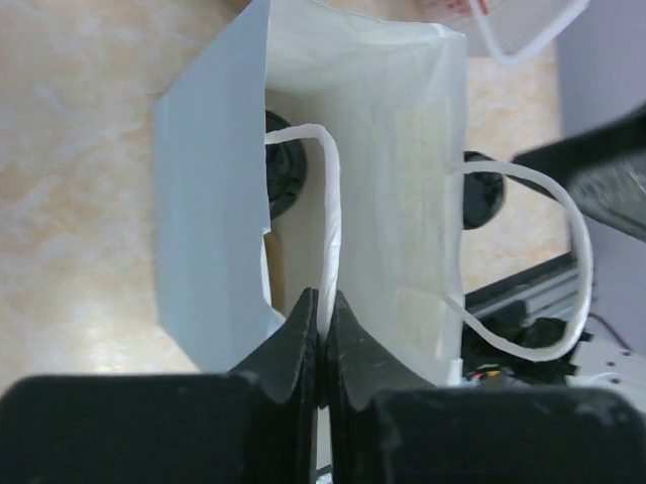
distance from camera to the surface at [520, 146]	68.7 centimeters.
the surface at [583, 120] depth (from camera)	77.4 centimeters.
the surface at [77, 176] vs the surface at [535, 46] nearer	The surface at [77, 176].
